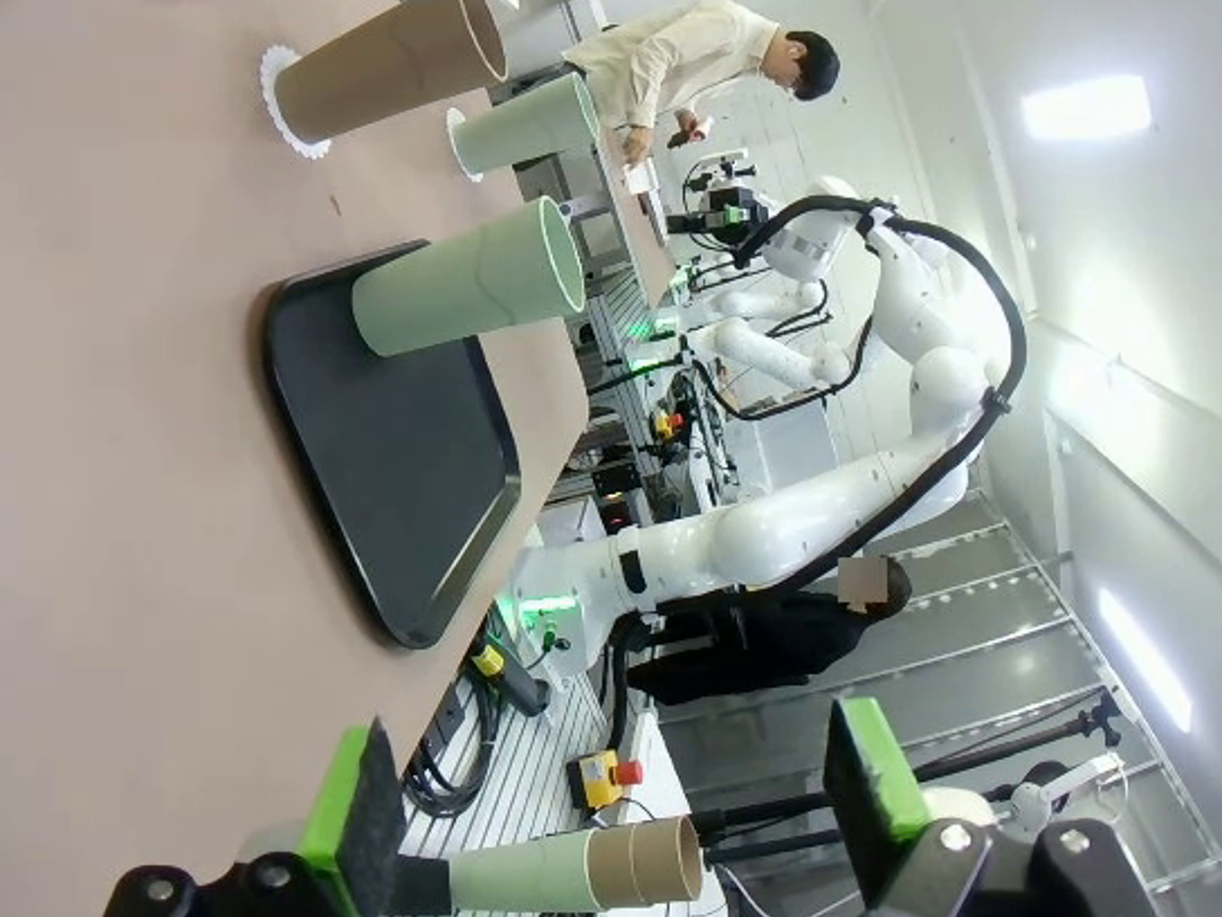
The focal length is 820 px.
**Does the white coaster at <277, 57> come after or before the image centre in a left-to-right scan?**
Before

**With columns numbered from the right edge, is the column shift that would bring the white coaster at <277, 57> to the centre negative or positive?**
Negative

